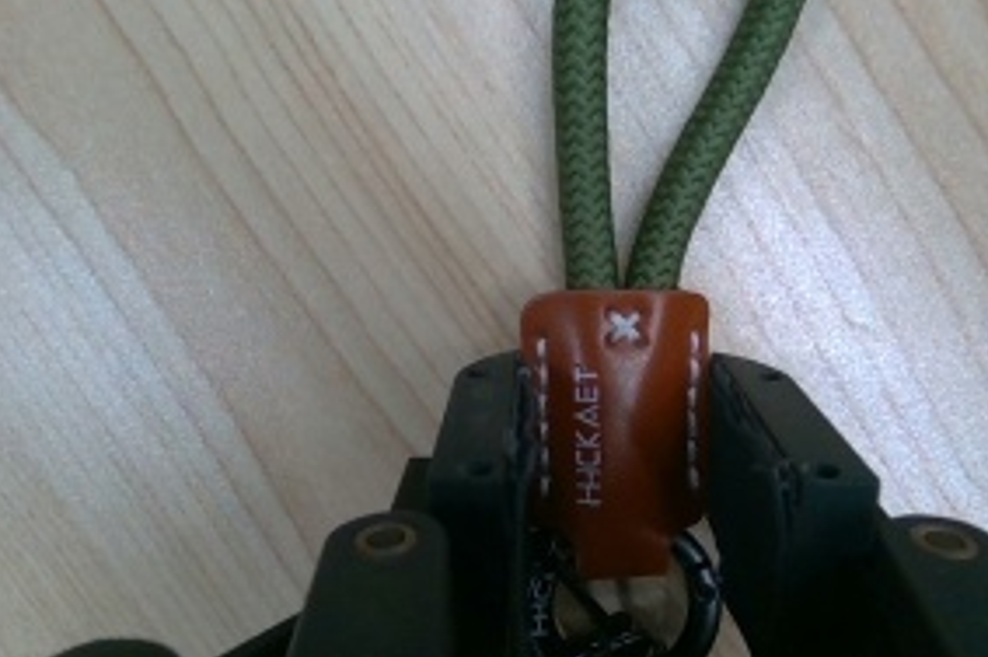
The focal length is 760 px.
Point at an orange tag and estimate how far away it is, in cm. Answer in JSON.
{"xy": [612, 344], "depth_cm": 8.5}
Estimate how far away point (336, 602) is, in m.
0.059
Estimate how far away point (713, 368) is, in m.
0.089
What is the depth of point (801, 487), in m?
0.068
